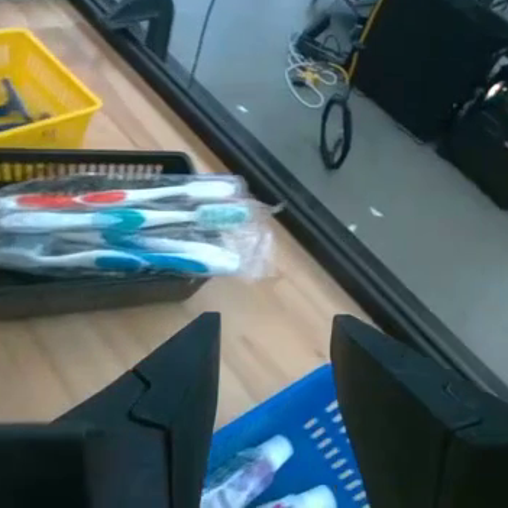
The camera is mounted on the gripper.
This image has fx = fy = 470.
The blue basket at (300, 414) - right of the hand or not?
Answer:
yes
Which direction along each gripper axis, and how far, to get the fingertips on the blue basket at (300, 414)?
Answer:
The TCP reaches the blue basket at (300, 414) after a tool-frame translation of 2.6 cm right, 14.0 cm down and 13.9 cm forward.
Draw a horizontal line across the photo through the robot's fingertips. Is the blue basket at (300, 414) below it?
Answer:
Yes.
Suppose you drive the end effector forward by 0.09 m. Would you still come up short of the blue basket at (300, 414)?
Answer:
yes
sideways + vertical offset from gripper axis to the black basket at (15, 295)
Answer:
It's 13.4 cm left and 5.7 cm down in the gripper's frame.
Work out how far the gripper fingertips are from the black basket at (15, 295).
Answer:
19.8 cm, roughly.
